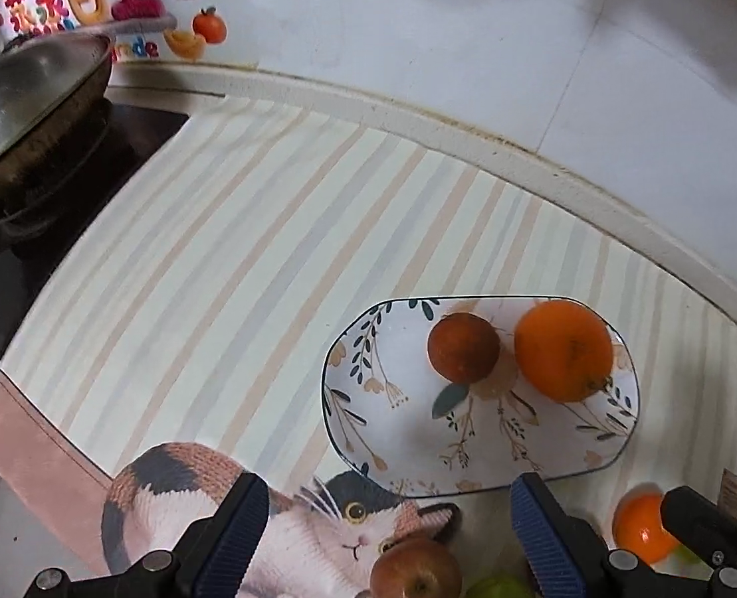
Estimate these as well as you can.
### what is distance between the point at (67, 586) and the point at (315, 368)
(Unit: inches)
approx. 11.0 inches

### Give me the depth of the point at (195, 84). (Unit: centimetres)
approx. 52.0 centimetres

